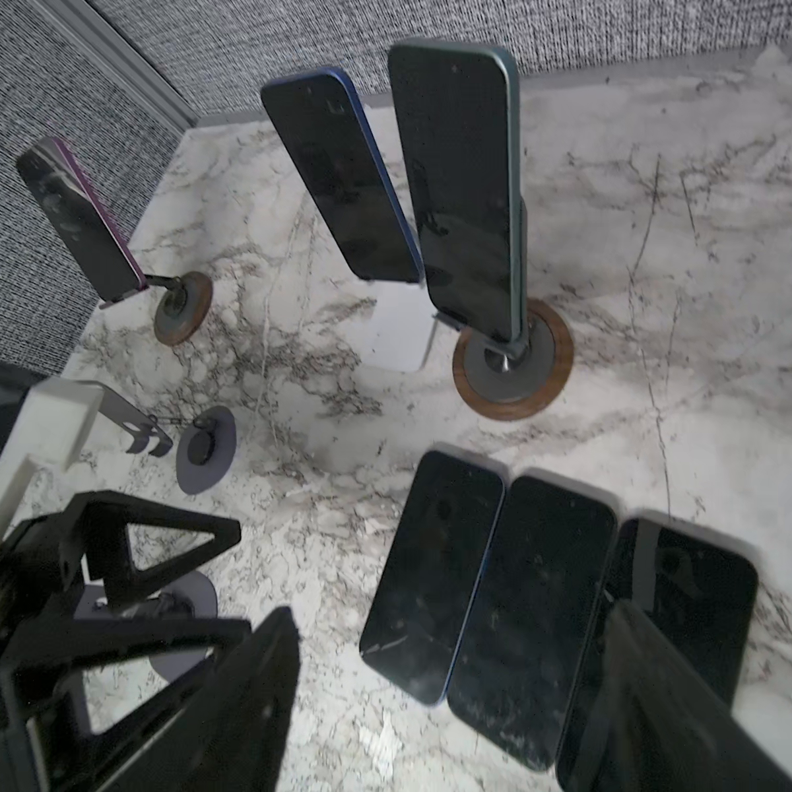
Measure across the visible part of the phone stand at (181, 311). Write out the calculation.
Real size ≈ 7.9 cm
Opposite edges: (178, 277), (184, 341)
Apparent size = √((184 - 178)² + (341 - 277)²) = 64 px
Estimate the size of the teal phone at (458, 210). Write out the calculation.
Real size ≈ 14.4 cm
Opposite edges: (452, 42), (462, 323)
Apparent size = √((462 - 452)² + (323 - 42)²) = 281 px
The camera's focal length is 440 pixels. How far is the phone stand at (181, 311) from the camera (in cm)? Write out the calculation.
Depth = focal length × real size / apparent size = 440 × 7.9 / 64 = 54.3 cm
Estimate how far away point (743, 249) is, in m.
0.297
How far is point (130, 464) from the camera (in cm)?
49.8
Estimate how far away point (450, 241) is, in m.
0.250
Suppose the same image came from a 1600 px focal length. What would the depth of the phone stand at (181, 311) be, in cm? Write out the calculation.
Depth = focal length × real size / apparent size = 1600 × 7.9 / 64 = 197.5 cm
